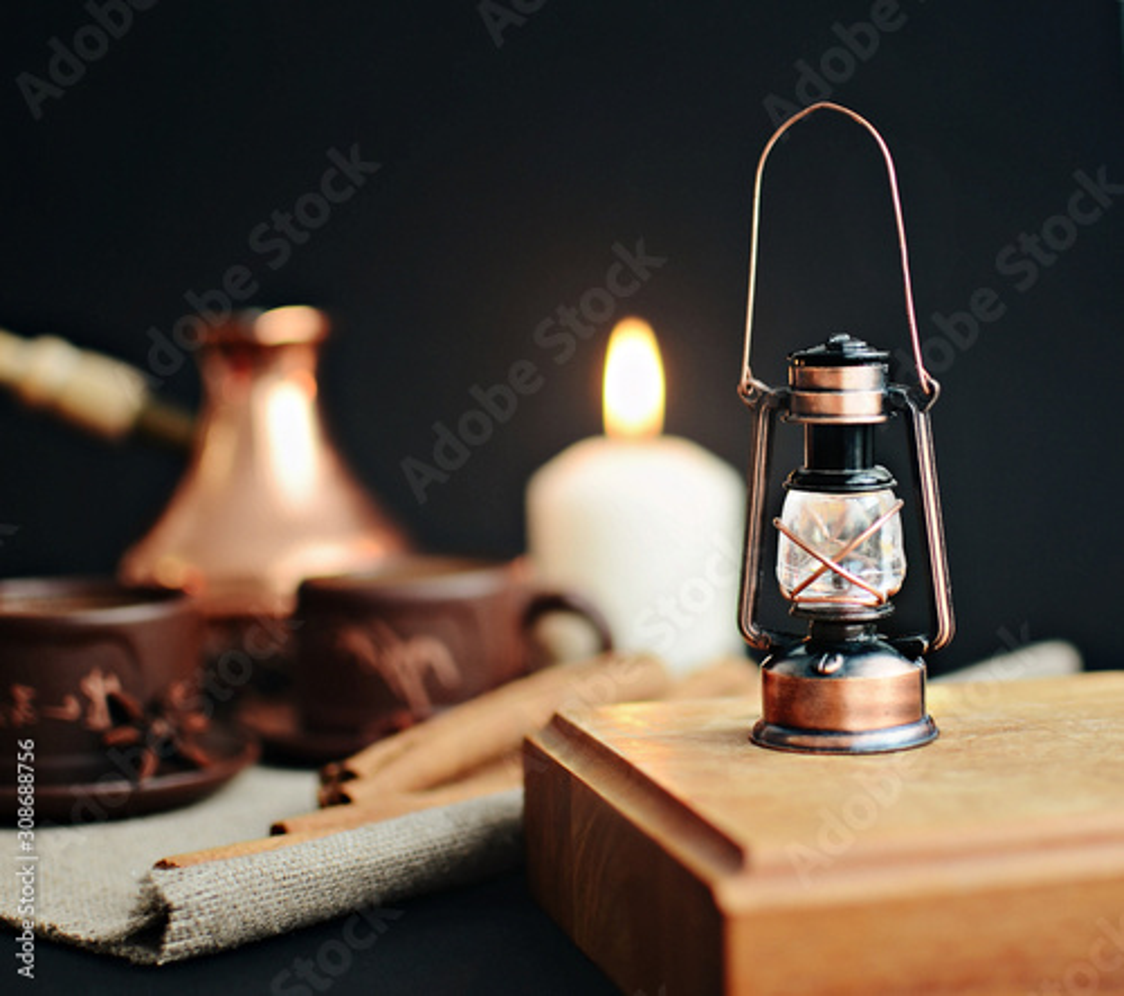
**What's the physical length of the white pillar candle at [644, 518], in centimetres? Answer in a sentence.**
The object referred to as the white pillar candle at [644, 518] is roughly 9.9 centimeters long.

**Grasp planning: width of the copper lantern at [839, 536], in centimetres? Answer in a sentence.**
From the image, the width of the copper lantern at [839, 536] is estimated at 3.8 centimeters.

**How long do you think the copper lantern at [839, 536] is, in centimetres? Answer in a sentence.**
The longest visible dimension of the copper lantern at [839, 536] is 12.9 centimeters.

**Teleop here, how wide is the cinnamon stick at [497, 722] so I can set the jaws, in centimetres? Answer in a sentence.**
Side to side, the width of the cinnamon stick at [497, 722] is about 1.4 centimeters.

